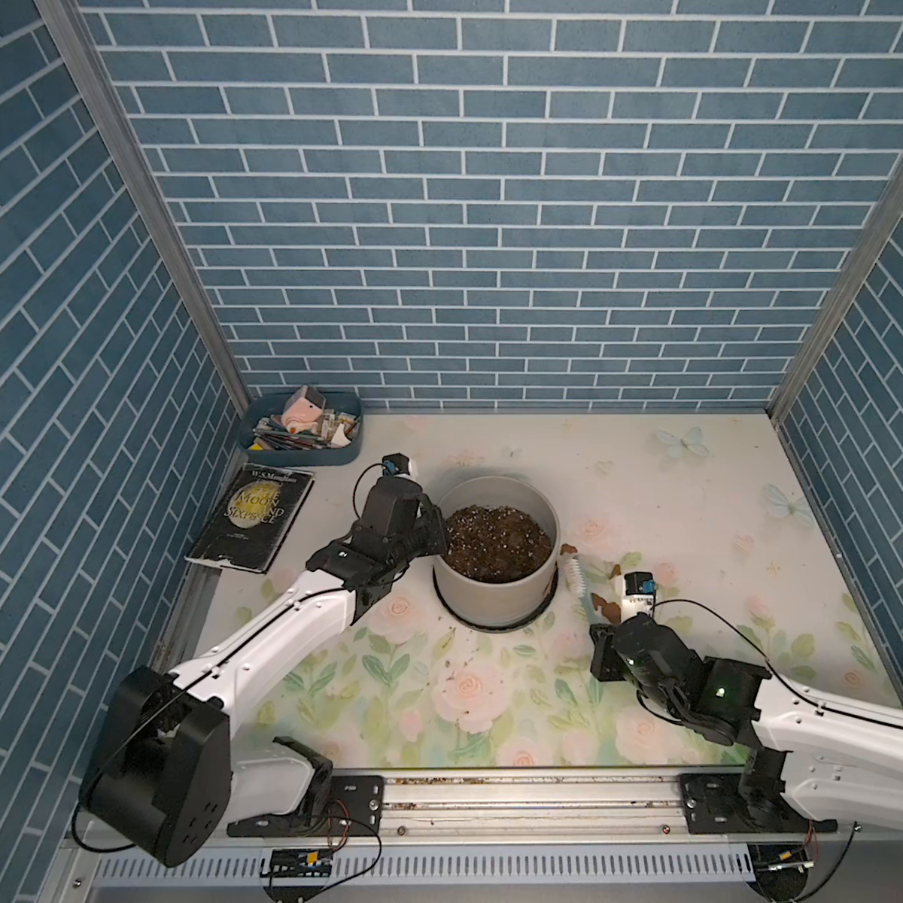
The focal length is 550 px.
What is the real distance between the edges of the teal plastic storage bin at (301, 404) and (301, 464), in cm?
12.5
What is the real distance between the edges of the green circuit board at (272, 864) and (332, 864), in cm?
8.1
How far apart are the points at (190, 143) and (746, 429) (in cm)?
116.2
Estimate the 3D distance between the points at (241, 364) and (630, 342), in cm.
80.9
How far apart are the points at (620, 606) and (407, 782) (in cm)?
39.0
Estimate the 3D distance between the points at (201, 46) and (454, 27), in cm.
34.3
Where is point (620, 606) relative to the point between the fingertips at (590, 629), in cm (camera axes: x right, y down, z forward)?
2.7, -5.7, -8.1
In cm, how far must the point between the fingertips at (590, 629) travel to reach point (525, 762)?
20.8
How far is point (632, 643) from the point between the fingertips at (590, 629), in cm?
20.9
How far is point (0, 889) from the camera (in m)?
0.633
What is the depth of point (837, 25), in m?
0.731
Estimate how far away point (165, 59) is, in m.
0.759
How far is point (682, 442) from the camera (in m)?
1.188
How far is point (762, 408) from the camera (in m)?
1.271
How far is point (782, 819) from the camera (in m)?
0.665
